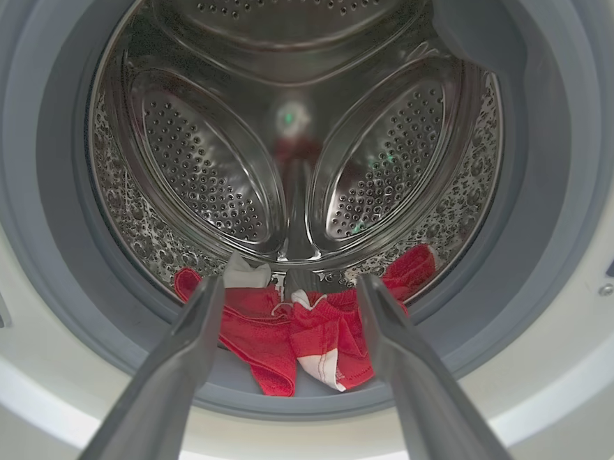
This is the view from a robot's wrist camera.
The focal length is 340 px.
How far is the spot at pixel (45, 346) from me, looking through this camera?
7.8 inches
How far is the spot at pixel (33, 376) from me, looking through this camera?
8.2 inches
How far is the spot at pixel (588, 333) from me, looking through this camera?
9.0 inches
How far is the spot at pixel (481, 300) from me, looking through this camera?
9.2 inches
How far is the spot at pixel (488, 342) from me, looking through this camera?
9.0 inches
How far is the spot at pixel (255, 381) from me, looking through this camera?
10.3 inches
